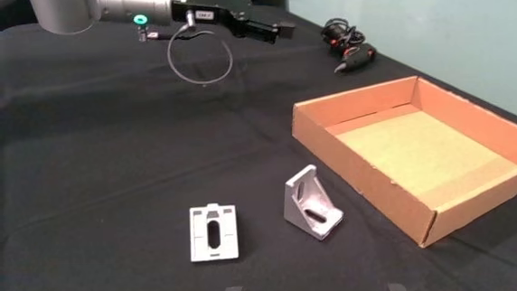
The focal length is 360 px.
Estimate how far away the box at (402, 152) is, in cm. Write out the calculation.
Real size ≈ 22.4 cm
Edges: (302, 102), (502, 202)
Size in the image = √((502 - 302)² + (202 - 102)²) = 224 px
Depth = focal length · real size / size in the image = 360 · 22.4 / 224 = 36.0 cm
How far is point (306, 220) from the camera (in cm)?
28.7
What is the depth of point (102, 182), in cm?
33.2
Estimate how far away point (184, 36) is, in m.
0.456
